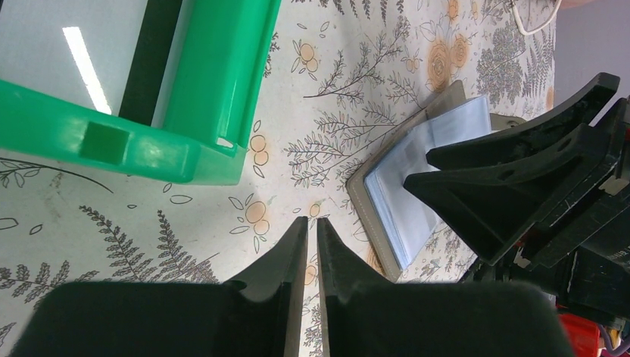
Prompt: distance between the bin located at (215, 71) and the holder located at (396, 200)? Answer in a sentence.
Response: Measured in 3D, the distance from the bin located at (215, 71) to the holder located at (396, 200) is 7.2 inches.

Prompt: Can you estimate how far pixel (473, 192) is from pixel (299, 227)? Tell me briefly.
Response: distance from pixel (299, 227) to pixel (473, 192) is roughly 5.3 inches

Prompt: Tell me the distance from the viewpoint to pixel (123, 224). Tell me briefly.
Response: Pixel (123, 224) appears at a camera distance of 5.3 inches.

Prompt: Which is farther away in this picture, the bin located at (215, 71) or the holder located at (396, 200)? Answer in a sentence.
Response: Of the bin located at (215, 71) and the holder located at (396, 200), the more distant from the viewpoint is the holder.

Prompt: Give me the direct distance from pixel (123, 224) to pixel (319, 110). Tell me briefly.
Response: Going straight from pixel (123, 224) to pixel (319, 110) covers 4.7 inches.

